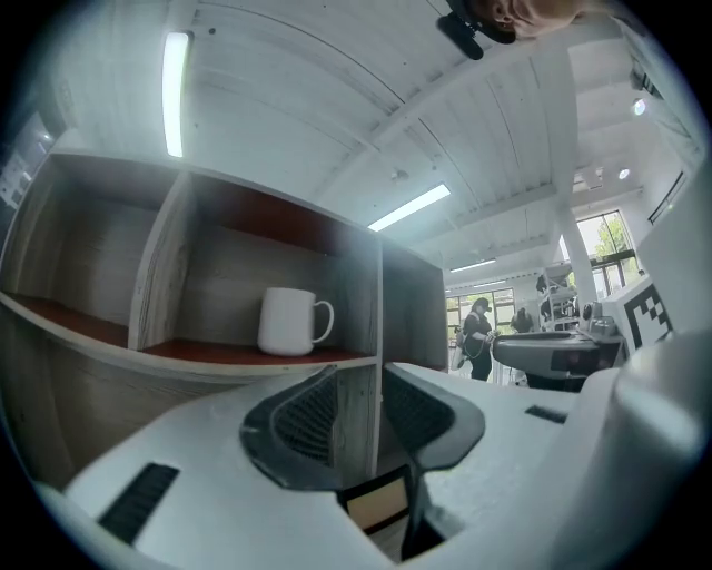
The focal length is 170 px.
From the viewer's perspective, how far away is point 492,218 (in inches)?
89.58

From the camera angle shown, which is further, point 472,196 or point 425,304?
point 472,196

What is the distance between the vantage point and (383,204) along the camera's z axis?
8.184 feet

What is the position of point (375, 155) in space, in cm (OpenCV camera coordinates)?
(18.9, -127.9, 144.1)

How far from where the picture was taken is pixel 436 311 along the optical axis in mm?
437

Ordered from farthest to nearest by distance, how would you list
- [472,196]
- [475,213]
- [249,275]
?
[475,213], [472,196], [249,275]

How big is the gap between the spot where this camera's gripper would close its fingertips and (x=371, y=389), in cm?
17.9

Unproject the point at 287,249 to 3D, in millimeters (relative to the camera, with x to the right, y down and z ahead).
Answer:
(-143, -68, 329)

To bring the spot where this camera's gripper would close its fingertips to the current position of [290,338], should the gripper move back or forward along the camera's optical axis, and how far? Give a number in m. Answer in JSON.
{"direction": "forward", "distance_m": 0.102}

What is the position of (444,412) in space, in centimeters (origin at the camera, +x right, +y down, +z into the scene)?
(3.6, 5.4, 5.5)

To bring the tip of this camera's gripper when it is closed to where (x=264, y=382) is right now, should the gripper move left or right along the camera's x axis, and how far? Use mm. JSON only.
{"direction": "left", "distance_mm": 57}

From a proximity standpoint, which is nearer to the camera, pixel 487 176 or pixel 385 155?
pixel 385 155

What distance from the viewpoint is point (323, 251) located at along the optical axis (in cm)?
36.2

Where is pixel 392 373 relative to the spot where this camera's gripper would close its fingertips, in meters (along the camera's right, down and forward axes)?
(0.014, 0.003, -0.015)

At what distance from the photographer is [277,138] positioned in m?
1.395

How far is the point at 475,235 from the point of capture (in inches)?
117.45

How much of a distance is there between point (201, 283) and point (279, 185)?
248.9cm

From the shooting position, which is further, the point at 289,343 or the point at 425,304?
the point at 425,304

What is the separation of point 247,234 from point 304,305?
19.2 centimetres

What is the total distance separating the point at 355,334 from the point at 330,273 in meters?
0.154

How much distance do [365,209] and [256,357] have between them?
281.5 cm

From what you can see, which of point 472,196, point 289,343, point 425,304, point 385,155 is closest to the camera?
point 289,343

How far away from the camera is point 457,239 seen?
3172 mm

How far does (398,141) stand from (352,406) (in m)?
2.143

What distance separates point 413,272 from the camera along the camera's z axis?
47.1 centimetres

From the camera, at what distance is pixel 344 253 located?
371mm

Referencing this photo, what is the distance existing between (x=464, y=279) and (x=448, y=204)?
3.104 metres
